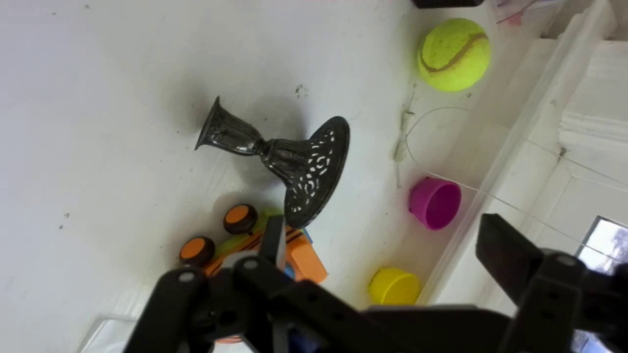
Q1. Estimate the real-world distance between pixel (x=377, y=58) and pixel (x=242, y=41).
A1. 132 millimetres.

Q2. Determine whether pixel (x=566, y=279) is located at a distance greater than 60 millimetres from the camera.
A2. Yep.

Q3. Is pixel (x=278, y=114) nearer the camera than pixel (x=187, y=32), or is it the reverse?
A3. Pixel (x=187, y=32).

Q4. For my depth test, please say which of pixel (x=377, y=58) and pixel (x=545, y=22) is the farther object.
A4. Pixel (x=545, y=22).

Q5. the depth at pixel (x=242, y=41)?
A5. 264 millimetres.

